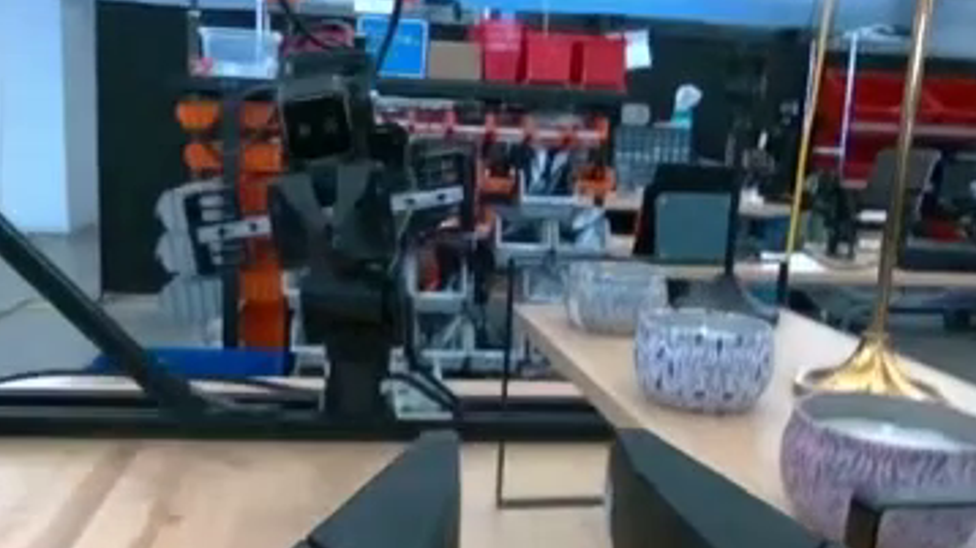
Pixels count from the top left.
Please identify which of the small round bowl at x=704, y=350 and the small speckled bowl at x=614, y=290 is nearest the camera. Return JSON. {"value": "small round bowl"}
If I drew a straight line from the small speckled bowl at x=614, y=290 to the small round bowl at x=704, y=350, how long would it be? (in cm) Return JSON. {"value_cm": 14.5}
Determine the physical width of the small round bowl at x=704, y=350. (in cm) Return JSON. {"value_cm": 5.8}
